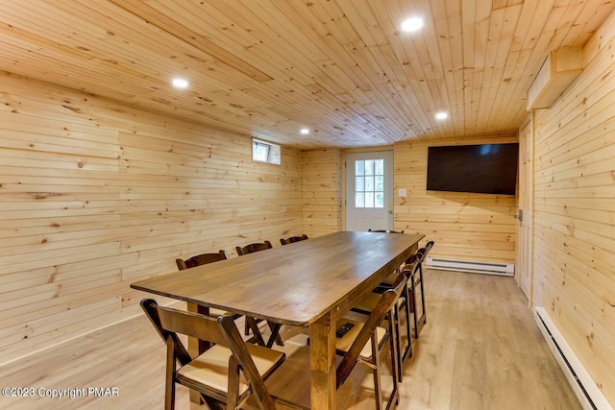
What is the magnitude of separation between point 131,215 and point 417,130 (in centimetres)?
386

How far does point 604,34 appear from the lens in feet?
5.54

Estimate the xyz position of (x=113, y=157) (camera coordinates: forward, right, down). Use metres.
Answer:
(3.06, -1.89, -0.46)

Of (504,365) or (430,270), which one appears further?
(430,270)

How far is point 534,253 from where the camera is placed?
129 inches

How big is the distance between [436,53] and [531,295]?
2.81 m

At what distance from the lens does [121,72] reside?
235 centimetres

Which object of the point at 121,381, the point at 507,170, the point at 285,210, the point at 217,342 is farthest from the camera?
the point at 285,210

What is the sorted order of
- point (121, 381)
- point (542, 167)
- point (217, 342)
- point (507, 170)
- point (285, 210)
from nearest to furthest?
point (217, 342) < point (121, 381) < point (542, 167) < point (507, 170) < point (285, 210)

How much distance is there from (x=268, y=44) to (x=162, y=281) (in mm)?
1542

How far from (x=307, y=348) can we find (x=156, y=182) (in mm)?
2376

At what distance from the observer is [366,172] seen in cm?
612

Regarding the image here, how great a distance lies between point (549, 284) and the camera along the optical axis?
2732mm

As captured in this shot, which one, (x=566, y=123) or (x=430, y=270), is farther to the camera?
(x=430, y=270)

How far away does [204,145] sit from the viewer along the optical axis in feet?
13.3

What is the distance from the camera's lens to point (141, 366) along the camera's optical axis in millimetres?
2324

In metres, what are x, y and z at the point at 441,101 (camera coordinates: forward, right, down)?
(3.18, 1.37, -1.06)

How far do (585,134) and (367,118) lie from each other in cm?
219

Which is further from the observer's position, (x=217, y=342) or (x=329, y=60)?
(x=329, y=60)

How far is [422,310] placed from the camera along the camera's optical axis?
3176 millimetres

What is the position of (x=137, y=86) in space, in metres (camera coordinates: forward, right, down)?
(2.66, -1.44, -1.01)

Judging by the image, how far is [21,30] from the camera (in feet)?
5.73

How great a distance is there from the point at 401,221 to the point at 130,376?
466 centimetres
